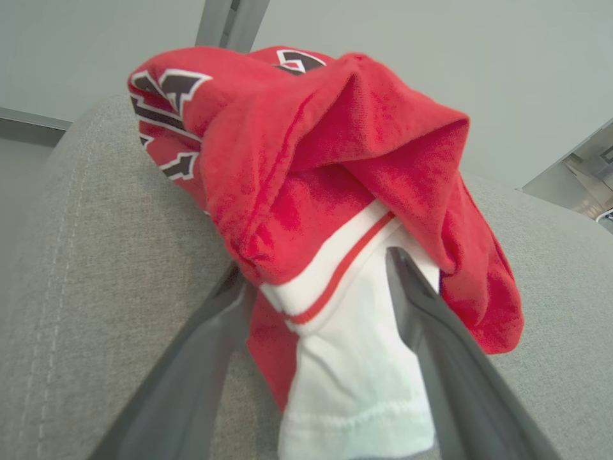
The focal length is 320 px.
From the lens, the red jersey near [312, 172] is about 4.1 inches away.
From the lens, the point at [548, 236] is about 16.6 inches away.
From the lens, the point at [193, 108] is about 4.1 inches away.
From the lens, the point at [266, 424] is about 5.1 inches away.
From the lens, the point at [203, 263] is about 6.5 inches away.
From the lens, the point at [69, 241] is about 6.5 inches away.
